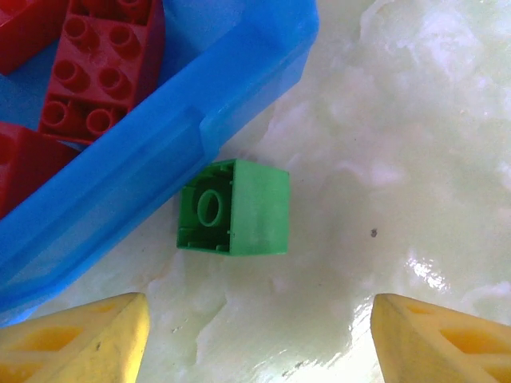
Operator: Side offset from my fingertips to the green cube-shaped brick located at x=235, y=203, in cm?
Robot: Left by 0.8 cm
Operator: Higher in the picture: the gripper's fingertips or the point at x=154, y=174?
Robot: The point at x=154, y=174
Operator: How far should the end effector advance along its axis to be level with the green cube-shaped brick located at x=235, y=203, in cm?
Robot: 2.1 cm
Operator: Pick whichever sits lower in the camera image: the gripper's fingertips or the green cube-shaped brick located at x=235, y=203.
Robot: The gripper's fingertips
